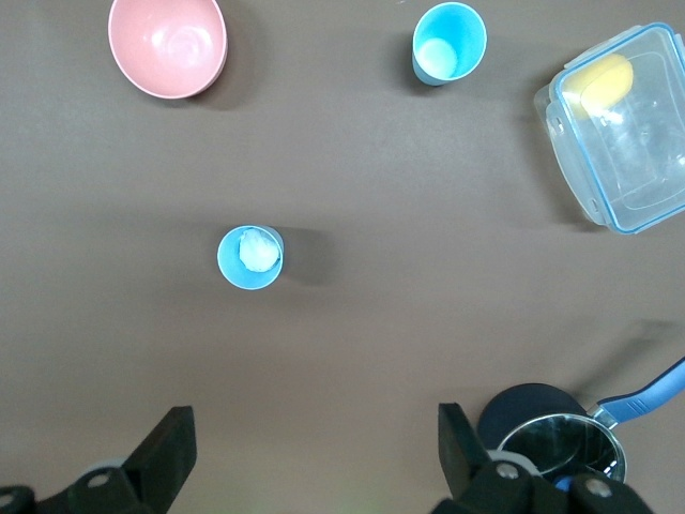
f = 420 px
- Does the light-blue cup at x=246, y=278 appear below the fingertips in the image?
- No.
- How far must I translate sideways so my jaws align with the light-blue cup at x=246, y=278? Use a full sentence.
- The horizontal offset in the image from the tool tip to the light-blue cup at x=246, y=278 is 11.4 centimeters left.
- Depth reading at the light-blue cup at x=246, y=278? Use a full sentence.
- From the viewpoint of this photo, the light-blue cup at x=246, y=278 is 54.2 centimeters away.
